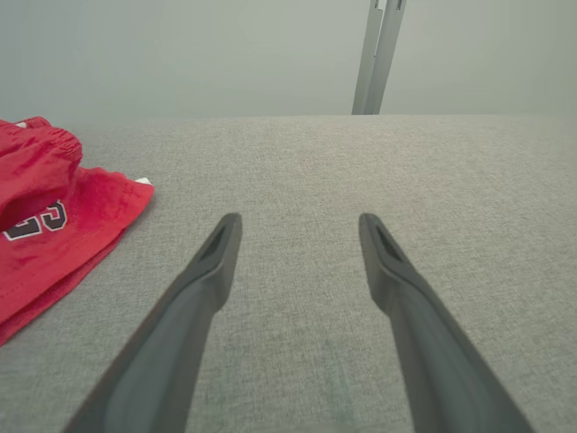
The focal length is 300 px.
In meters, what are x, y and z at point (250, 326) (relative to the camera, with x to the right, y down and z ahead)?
(-0.019, 0.055, 0.149)

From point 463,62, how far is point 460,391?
2.709 feet

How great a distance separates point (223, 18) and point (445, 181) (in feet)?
1.667

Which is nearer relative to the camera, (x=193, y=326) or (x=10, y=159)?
(x=193, y=326)

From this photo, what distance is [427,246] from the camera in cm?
19.4

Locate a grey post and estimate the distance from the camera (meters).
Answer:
(378,53), 0.626 meters

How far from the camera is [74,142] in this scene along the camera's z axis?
0.193 meters

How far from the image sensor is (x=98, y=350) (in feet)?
0.449

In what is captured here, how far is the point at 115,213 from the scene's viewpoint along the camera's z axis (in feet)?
0.633

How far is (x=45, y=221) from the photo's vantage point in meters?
0.172

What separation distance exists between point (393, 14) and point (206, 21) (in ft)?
1.239

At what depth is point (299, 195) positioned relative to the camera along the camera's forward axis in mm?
228

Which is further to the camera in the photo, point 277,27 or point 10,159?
point 277,27

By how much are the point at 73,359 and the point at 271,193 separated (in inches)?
6.02

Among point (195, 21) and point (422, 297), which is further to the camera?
point (195, 21)

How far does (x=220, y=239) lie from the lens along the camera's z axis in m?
0.091

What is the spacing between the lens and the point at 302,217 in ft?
0.686

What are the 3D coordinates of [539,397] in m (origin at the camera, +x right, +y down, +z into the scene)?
(0.117, 0.084, 0.132)
